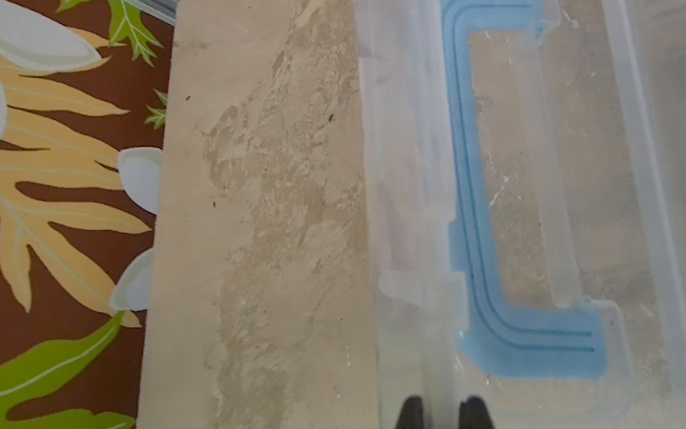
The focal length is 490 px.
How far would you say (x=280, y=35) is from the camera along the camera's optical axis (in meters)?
0.455

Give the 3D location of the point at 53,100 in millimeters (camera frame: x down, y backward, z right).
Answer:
(-109, -542, -274)

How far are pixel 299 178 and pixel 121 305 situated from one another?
258mm

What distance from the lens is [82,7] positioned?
579mm

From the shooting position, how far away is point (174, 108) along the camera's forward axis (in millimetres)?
556

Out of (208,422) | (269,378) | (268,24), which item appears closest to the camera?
(269,378)

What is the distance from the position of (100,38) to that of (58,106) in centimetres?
9.2

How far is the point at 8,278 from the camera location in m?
0.492

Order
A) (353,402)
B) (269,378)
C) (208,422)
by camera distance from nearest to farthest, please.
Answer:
1. (353,402)
2. (269,378)
3. (208,422)

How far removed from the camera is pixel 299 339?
37.5 centimetres

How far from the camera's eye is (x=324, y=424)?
0.347 metres

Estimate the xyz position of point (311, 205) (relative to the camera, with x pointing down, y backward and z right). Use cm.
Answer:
(-0.8, -39.1, -2.0)

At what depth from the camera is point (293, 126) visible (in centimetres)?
42.3

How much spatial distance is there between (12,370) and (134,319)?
0.333 feet

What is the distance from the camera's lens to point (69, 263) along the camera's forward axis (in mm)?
529

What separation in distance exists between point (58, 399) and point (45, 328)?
59 mm

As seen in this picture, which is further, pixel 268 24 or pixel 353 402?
pixel 268 24

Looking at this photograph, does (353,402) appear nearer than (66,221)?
Yes

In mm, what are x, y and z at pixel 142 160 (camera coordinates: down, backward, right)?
(-61, -598, -213)

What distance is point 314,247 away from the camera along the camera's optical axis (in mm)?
380

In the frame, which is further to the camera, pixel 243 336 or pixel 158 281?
pixel 158 281

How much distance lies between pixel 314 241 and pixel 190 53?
0.289 metres

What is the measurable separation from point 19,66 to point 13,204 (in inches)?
4.91
